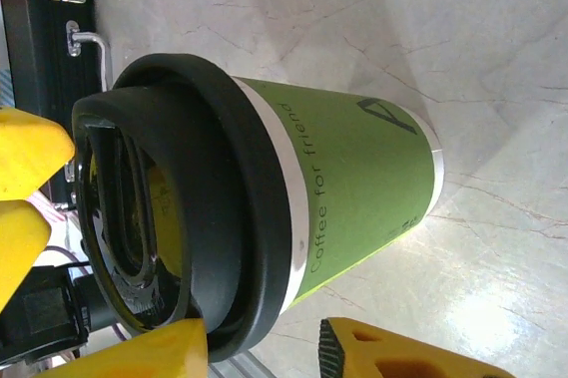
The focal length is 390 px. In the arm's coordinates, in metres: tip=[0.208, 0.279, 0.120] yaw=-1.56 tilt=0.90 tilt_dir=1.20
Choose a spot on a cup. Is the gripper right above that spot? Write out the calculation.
Cup: pixel (352, 186)
Going straight down, the gripper lands at: (264, 339)
Gap right in the picture ≈ 0.000 m
Gap up in the picture ≈ 0.033 m
Picture right, in the arm's axes = (cos(yaw), sin(yaw)) = (cos(-1.56), sin(-1.56)) = (0.011, -1.000)
Picture up, in the arm's axes = (-sin(yaw), cos(yaw)) = (1.000, 0.011)
Move = gap right × picture right + gap up × picture up = 0.000 × (0.011, -1.000) + 0.033 × (1.000, 0.011) = (0.033, 0.000) m
Goal = tip + move = (0.208, 0.279) + (0.033, 0.000) = (0.241, 0.279) m
Length of the move = √(0.033² + 0.000²) = 0.033 m
Lined up (within 0.02 m)? 0.033 ≥ 0.02, so no
